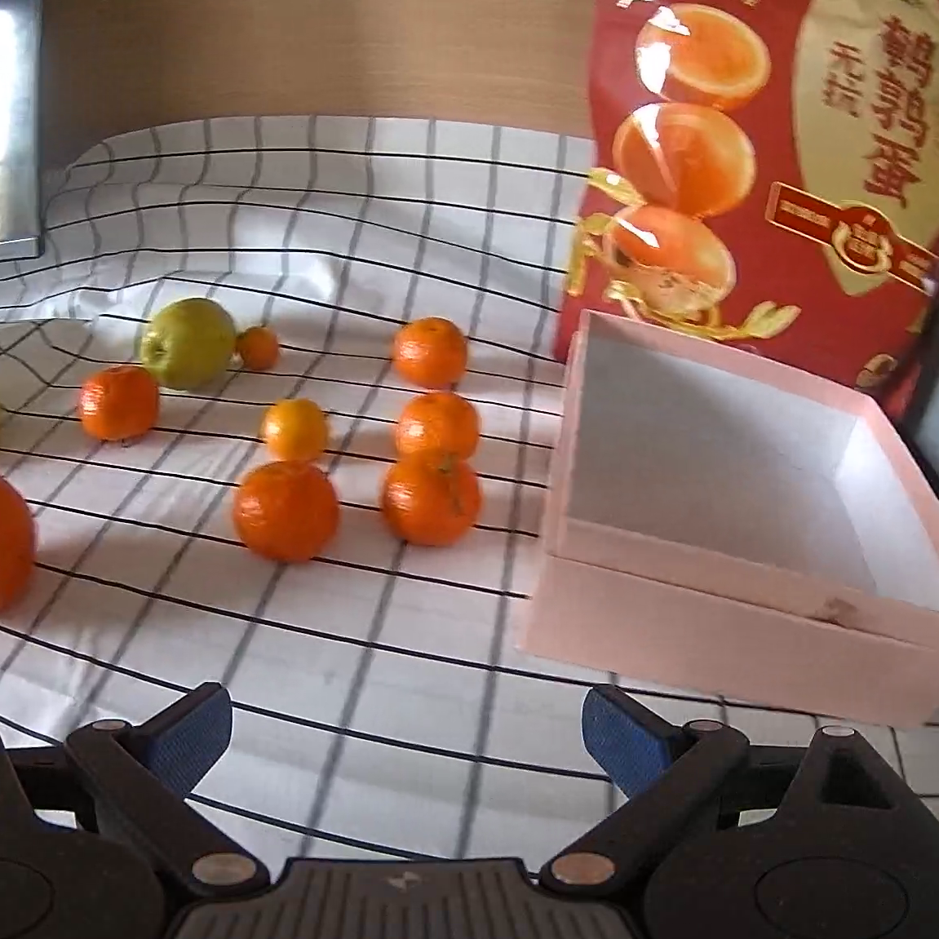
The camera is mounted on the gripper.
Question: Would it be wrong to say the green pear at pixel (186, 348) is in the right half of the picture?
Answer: Yes

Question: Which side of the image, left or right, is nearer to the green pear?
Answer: Left

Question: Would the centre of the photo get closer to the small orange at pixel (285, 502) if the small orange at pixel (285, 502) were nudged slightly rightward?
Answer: Yes

